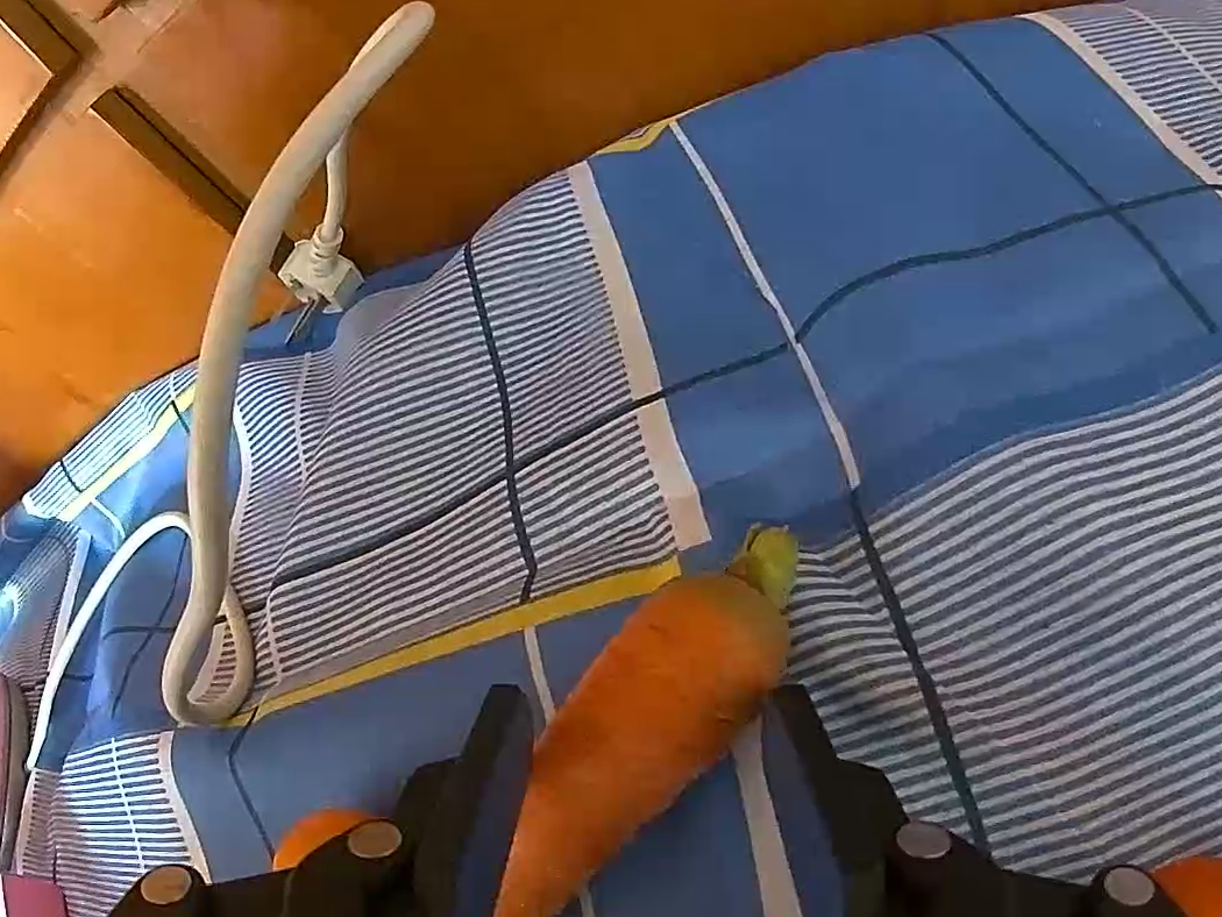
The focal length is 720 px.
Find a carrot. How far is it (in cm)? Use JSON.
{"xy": [688, 668], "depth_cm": 11.5}
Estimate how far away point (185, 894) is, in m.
0.061
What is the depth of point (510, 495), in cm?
18.1
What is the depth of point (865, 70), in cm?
18.3
